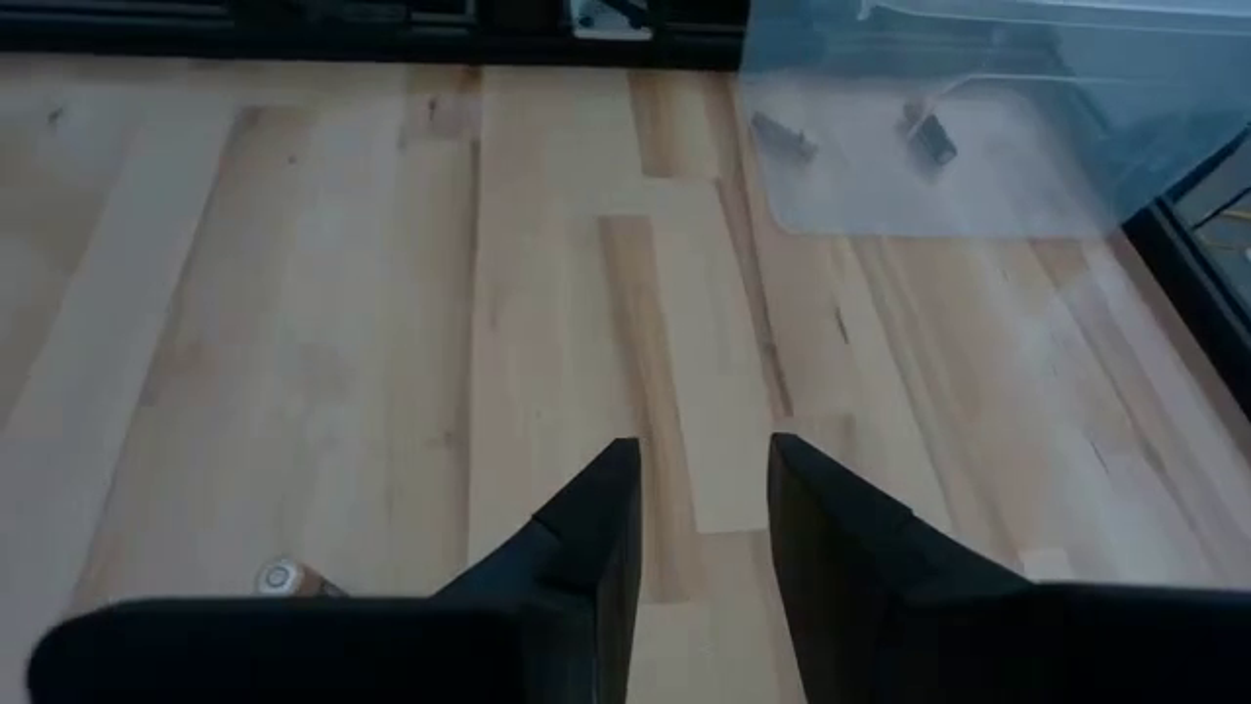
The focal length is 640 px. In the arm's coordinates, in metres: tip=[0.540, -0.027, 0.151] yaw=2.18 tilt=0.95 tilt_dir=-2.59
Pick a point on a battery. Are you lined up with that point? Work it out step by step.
Battery: at (288, 577)
Where the gripper would land if lowered vertically: (627, 632)
Gap right in the image ≈ -0.106 m
Gap up in the image ≈ 0.004 m
Image right, in the arm's axes = (cos(yaw), sin(yaw)) = (cos(2.18), sin(2.18)) = (-0.572, 0.820)
Image up, in the arm's axes = (-sin(yaw), cos(yaw)) = (-0.820, -0.572)
Move = gap right × image right + gap up × image up = -0.106 × (-0.572, 0.820) + 0.004 × (-0.820, -0.572) = (0.057, -0.089) m
Target = tip + move = (0.540, -0.027) + (0.057, -0.089) = (0.597, -0.116) m
Length of the move = √(0.057² + (-0.089)²) = 0.106 m
Lined up (within 0.02 m)? 0.106 ≥ 0.02, so no
